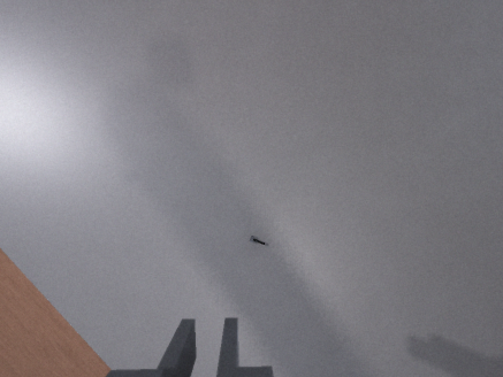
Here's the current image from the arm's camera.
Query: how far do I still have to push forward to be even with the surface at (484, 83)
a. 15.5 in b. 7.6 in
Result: b
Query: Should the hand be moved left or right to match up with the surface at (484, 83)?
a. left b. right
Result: b
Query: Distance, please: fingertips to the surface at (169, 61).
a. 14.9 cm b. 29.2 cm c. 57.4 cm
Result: b
